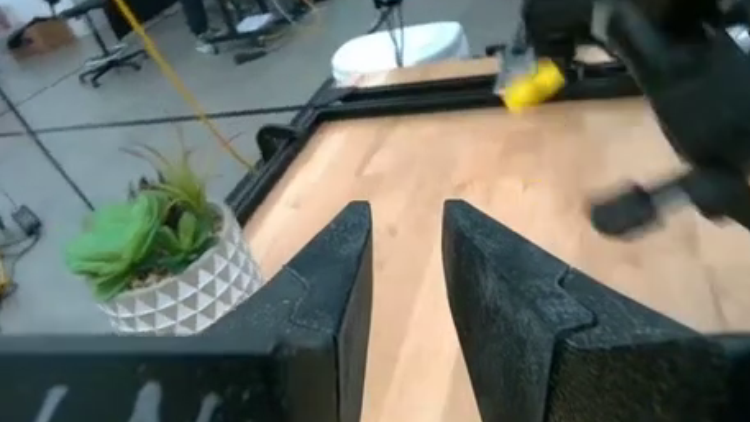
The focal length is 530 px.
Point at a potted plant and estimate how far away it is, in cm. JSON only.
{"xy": [160, 253], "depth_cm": 42.2}
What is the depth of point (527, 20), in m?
0.679
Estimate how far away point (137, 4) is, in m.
5.723
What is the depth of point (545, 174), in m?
0.591
